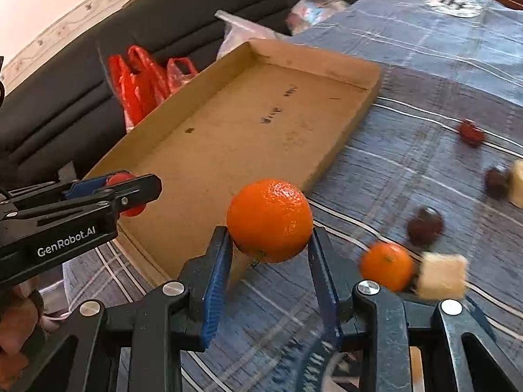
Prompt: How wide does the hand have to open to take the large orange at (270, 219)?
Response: 34 millimeters

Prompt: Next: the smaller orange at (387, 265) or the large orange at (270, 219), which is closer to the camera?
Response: the large orange

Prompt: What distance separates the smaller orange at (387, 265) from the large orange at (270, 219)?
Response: 99 millimeters

